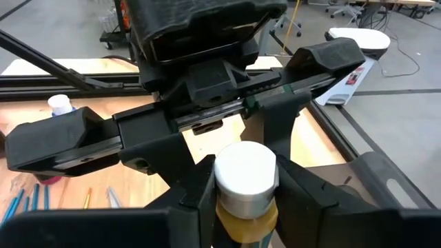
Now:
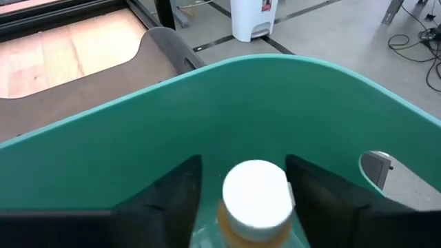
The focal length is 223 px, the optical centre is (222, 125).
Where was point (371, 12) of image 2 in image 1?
out of view
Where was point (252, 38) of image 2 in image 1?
[327, 104]
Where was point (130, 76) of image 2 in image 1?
[338, 170]
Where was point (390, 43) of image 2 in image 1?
out of view
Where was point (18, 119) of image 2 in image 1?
hidden
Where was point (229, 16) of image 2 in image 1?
hidden
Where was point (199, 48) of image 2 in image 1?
hidden
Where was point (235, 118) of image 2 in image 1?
out of view
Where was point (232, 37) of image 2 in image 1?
hidden
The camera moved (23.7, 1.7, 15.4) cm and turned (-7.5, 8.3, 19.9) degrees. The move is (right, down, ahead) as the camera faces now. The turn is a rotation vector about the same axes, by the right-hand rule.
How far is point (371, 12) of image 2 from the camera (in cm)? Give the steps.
Same point in image 1: out of view, so can't triangulate
Depth by eye: about 214.9 cm
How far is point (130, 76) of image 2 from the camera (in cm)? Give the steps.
Same point in image 1: (338, 170)
Lens distortion: small
Without the rotation = (338, 170) rotated by (7.5, -8.3, -19.9) degrees = (302, 105)
Parallax in x = 302 - 130 = 172 px
Pixels from centre = 302 - 222 = 80 px
Depth = (focal length * move right - pixels from centre * move ahead) / parallax = (223 * 23.7 - 80 * 15.4) / 172 = (5285.1 - 1232) / 172 = 4053.1 / 172 = 23.6 cm
